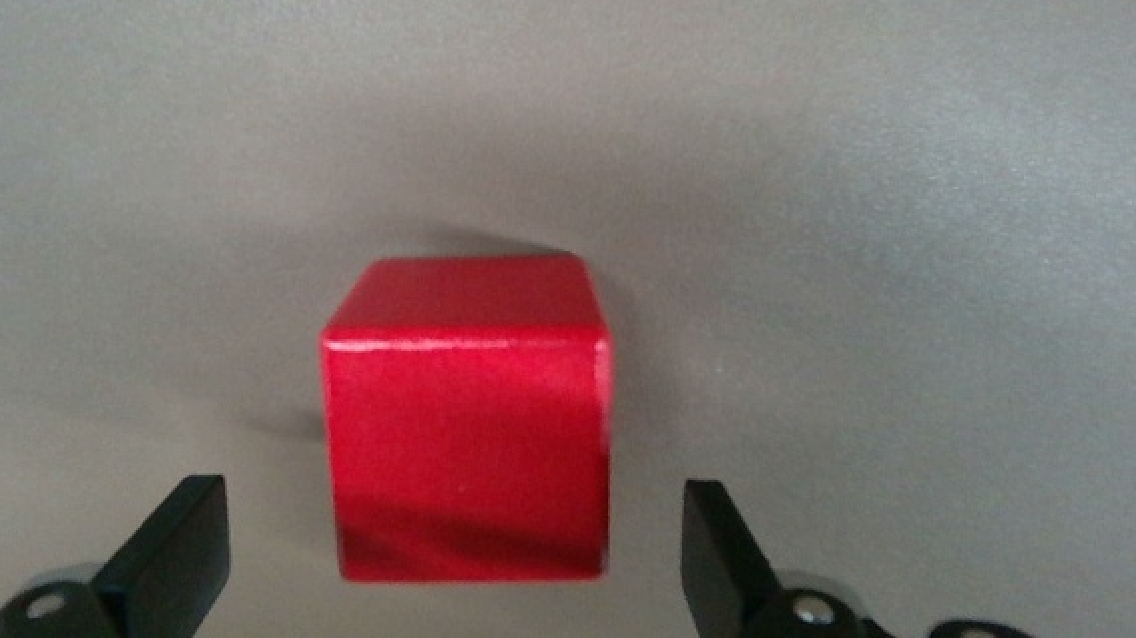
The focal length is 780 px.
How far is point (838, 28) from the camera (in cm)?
16.2
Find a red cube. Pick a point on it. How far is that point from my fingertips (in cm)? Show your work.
Where the fingertips would meet: pixel (455, 527), depth ≈ 16.4 cm
Red cube: pixel (469, 415), depth ≈ 13.1 cm
Forward = object depth − fingertip depth = 13.1 − 16.4 = -3.3 cm
Right of the fingertips ≈ 0.4 cm
Down from the fingertips ≈ -3.2 cm
Distance = √(forward² + right² + down²) = √((-3.3)² + 0.4² + (-3.2)²) = 4.6 cm
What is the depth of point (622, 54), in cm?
16.4
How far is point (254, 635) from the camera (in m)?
0.20
